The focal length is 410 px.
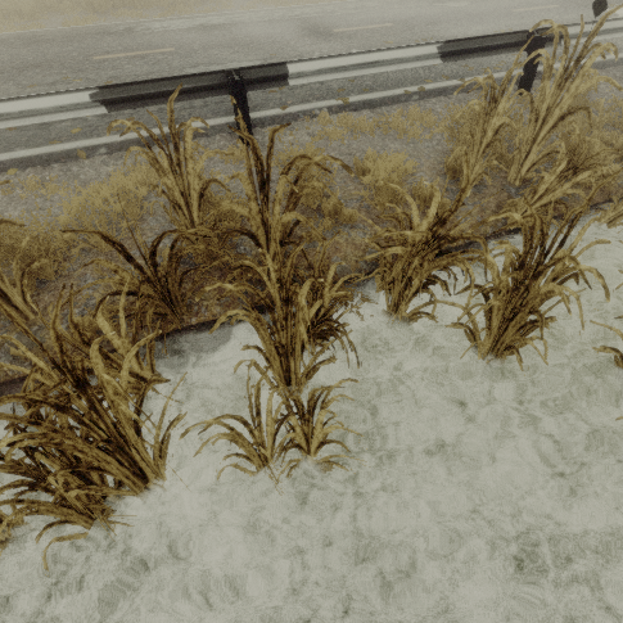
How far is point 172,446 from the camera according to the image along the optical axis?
346 centimetres

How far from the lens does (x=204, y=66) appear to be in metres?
7.96

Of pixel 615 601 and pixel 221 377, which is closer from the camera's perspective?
pixel 615 601

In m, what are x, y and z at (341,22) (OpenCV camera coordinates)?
(0.75, -6.97, 10.10)

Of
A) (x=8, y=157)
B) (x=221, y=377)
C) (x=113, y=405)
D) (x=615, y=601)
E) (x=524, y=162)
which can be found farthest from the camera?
(x=8, y=157)

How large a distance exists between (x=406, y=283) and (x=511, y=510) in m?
2.00

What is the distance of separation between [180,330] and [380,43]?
8.10 metres

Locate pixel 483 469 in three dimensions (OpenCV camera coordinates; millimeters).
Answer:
(1403, 1287, 3227)

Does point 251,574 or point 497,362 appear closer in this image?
point 251,574

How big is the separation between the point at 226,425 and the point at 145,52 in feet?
29.5

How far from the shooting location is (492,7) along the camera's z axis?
11.0m

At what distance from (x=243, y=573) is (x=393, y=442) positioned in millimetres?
1484

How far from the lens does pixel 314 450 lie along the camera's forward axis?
2.92 m

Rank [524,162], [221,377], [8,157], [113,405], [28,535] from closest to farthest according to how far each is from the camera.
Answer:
[113,405], [28,535], [221,377], [524,162], [8,157]

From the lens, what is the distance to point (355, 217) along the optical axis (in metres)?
4.65

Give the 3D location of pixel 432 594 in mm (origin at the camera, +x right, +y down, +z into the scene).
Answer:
(813, 1894, 2658)

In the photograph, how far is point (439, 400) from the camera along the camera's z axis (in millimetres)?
3686

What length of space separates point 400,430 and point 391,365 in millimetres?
696

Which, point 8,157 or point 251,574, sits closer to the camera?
point 251,574

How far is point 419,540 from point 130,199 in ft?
14.7

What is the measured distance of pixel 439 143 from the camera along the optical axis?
606cm

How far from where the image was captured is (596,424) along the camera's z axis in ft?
11.3

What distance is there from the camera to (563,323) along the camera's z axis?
4282mm
